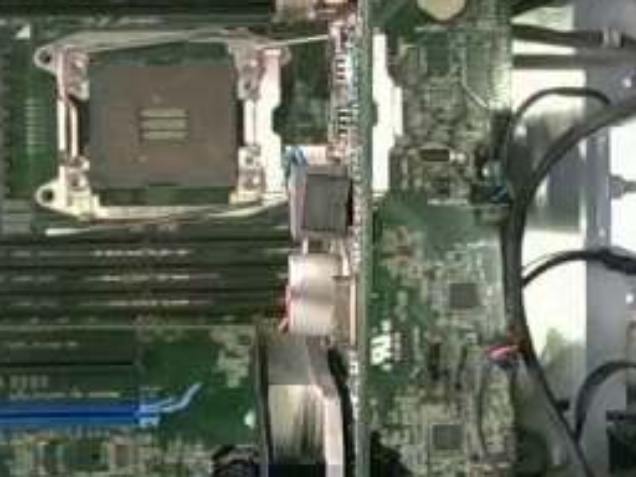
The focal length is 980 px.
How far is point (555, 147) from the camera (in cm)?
35.2
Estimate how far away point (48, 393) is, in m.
0.396
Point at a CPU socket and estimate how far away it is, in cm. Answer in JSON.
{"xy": [165, 113], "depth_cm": 39.6}
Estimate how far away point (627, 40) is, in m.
0.414
